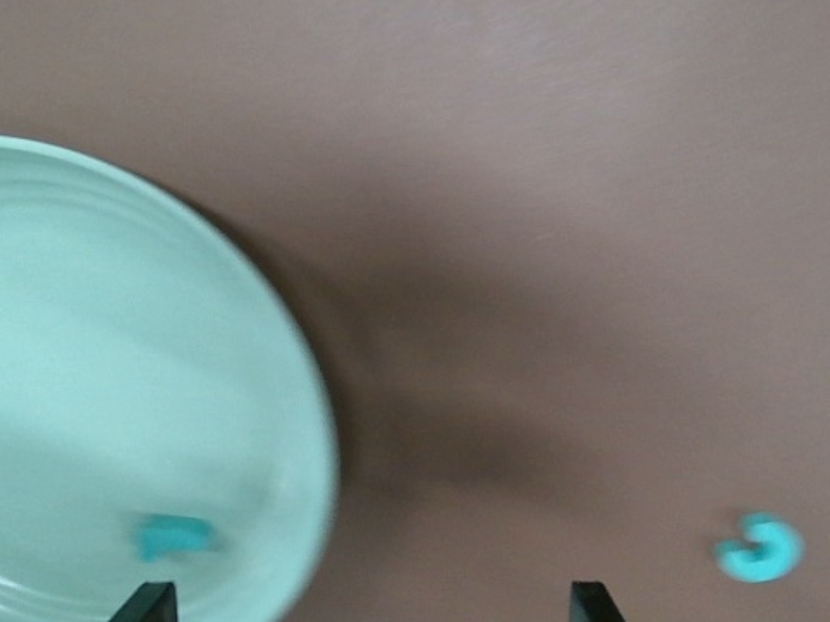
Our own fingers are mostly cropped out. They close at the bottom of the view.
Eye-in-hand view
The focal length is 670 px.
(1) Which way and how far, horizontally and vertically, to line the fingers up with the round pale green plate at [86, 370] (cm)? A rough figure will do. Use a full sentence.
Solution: In the plane normal to the approach direction, the tool must move to align with the round pale green plate by 11 centimeters left and 5 centimeters up.
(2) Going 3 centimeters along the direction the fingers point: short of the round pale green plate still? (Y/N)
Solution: Y
